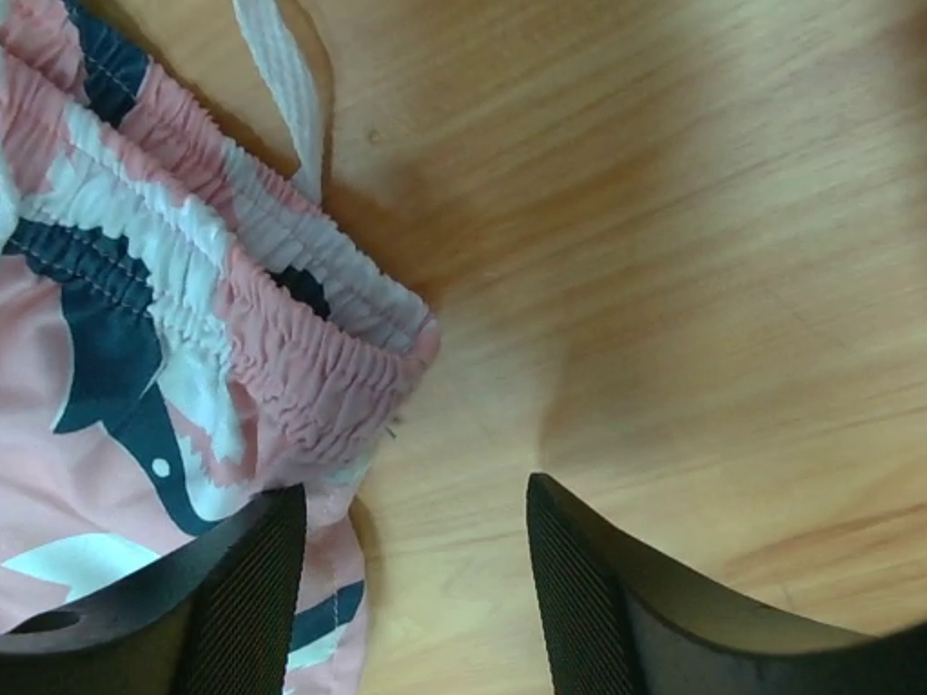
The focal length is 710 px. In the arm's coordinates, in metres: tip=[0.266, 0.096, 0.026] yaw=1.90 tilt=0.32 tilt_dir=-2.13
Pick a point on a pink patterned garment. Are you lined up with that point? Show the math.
Pink patterned garment: pixel (185, 347)
Spot straight below the gripper: (430, 458)
Gap right in the image ~ -0.044 m
Gap up in the image ~ 0.034 m
Image right, in the arm's axes = (cos(yaw), sin(yaw)) = (cos(1.90), sin(1.90)) = (-0.323, 0.946)
Image up, in the arm's axes = (-sin(yaw), cos(yaw)) = (-0.946, -0.323)
Move = gap right * image right + gap up * image up = -0.044 * (-0.323, 0.946) + 0.034 * (-0.946, -0.323) = (-0.018, -0.053) m
Goal = tip + move = (0.266, 0.096) + (-0.018, -0.053) = (0.248, 0.043) m
Distance to move = sqrt((-0.018)**2 + (-0.053)**2) = 0.056 m
Lined up (within 0.02 m)? 0.056 >= 0.02, so no
